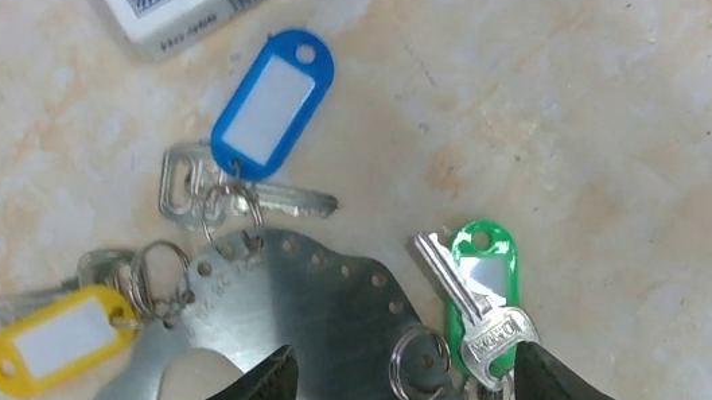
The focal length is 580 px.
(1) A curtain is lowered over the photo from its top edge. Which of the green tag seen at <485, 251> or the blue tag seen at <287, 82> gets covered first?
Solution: the blue tag
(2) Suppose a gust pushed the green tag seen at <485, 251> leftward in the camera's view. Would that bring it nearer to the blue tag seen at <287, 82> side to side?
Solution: yes
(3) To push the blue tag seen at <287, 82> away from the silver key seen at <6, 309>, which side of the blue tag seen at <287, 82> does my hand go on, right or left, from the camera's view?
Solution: left
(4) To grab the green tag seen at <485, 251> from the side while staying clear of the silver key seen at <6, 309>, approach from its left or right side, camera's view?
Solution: right
